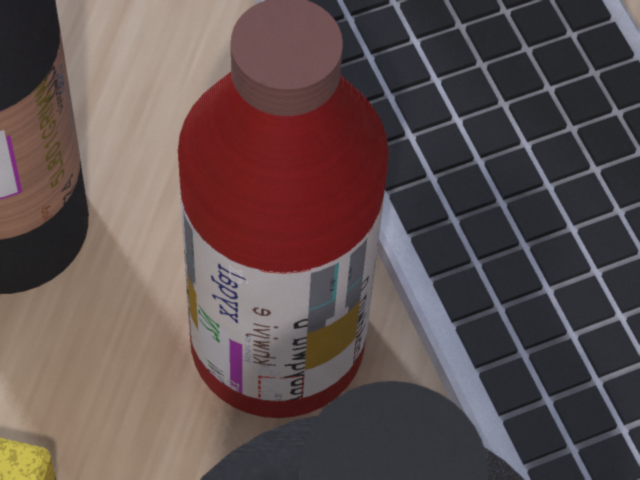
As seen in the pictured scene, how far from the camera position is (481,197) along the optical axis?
25.87 inches

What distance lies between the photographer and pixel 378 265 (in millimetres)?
662

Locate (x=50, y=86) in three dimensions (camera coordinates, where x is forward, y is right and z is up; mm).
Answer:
(565, -83, 48)

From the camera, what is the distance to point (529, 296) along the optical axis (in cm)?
64.2

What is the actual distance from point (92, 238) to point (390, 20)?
0.14 metres

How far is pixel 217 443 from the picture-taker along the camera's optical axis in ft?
2.05

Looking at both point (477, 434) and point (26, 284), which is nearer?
point (477, 434)

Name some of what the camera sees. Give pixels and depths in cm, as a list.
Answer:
- bottle (281, 215): 51.6 cm

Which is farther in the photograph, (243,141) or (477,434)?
(243,141)

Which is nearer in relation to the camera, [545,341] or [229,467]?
[229,467]

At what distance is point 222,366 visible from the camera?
1.997 feet

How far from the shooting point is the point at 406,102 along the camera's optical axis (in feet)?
2.22

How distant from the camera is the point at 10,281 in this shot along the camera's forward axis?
0.64 metres

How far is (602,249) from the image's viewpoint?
25.53 inches

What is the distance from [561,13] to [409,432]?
1.416 ft

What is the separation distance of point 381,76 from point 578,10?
0.268ft

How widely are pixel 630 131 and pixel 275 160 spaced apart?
214 millimetres

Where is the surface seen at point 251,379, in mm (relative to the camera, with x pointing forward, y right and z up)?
(606, -23, -46)
